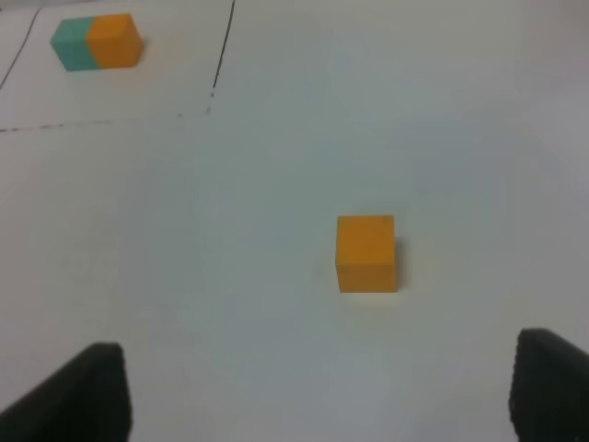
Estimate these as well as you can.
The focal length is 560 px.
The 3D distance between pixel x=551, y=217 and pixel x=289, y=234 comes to 19.7 cm.
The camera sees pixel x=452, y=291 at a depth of 39.3 cm.
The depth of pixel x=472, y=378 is 35.4 cm.
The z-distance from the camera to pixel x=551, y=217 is 42.1 cm.
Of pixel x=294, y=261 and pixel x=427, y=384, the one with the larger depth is pixel x=294, y=261.
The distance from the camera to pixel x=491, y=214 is 43.0 cm.
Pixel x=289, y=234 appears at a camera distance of 44.1 cm.
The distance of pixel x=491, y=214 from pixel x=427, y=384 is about 14.8 cm.
